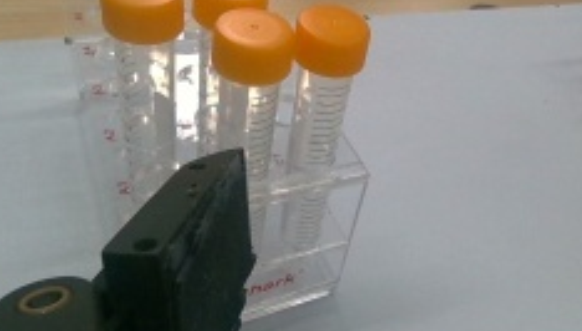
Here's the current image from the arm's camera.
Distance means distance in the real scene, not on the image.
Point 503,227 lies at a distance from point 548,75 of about 16.8 cm.
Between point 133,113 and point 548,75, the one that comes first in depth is point 133,113.
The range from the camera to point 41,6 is 40.0 cm.
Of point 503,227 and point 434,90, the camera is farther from point 434,90.
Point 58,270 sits 22.6 cm from the camera.
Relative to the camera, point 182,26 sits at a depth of 15.5 cm.
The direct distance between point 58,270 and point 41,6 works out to 24.3 cm.
